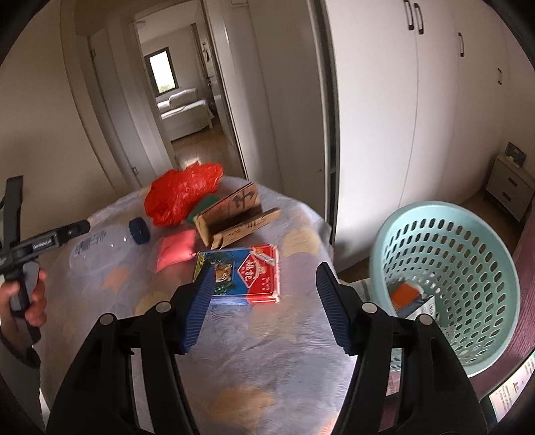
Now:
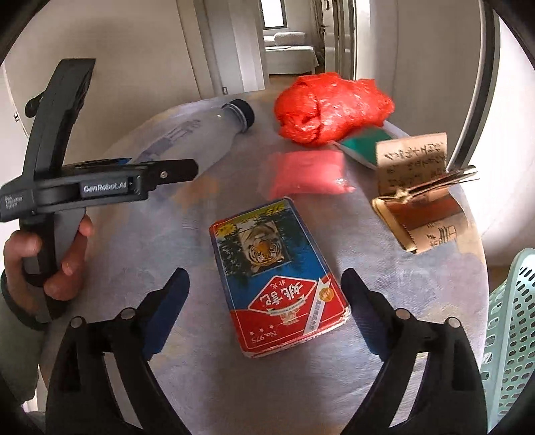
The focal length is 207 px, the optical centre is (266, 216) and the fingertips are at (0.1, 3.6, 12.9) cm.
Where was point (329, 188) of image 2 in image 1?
[182, 257]
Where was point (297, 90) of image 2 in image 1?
[151, 194]
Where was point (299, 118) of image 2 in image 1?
[158, 212]
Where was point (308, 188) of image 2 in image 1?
[170, 258]
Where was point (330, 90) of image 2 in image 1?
[169, 186]
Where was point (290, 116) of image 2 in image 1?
[153, 213]
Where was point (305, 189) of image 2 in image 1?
[169, 260]
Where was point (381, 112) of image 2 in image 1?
[208, 183]
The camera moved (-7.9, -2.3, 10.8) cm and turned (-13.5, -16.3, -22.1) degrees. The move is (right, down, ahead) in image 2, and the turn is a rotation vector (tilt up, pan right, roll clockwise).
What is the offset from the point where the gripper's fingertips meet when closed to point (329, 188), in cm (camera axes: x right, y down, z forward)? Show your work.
Same point in image 1: (182, 257)
Lens distortion: too large to triangulate
Depth by eye ≈ 13.9 cm
Right of the camera ≈ 4.4 cm
Down from the camera ≈ -2.0 cm
Offset = (right, down, depth) − fingertips = (4.4, -2.0, 13.9) − (0.1, 3.6, 12.9) = (4.3, -5.6, 1.0) cm
Between the fingers? no
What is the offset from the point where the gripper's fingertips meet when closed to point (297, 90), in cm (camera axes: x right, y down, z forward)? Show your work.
Same point in image 1: (151, 194)
Lens distortion: too large to triangulate
Depth by eye ≈ 16.2 cm
Right of the camera ≈ 2.8 cm
Down from the camera ≈ -11.6 cm
Offset = (right, down, depth) − fingertips = (2.8, -11.6, 16.2) − (0.1, 3.6, 12.9) = (2.7, -15.2, 3.3) cm
Between the fingers? no
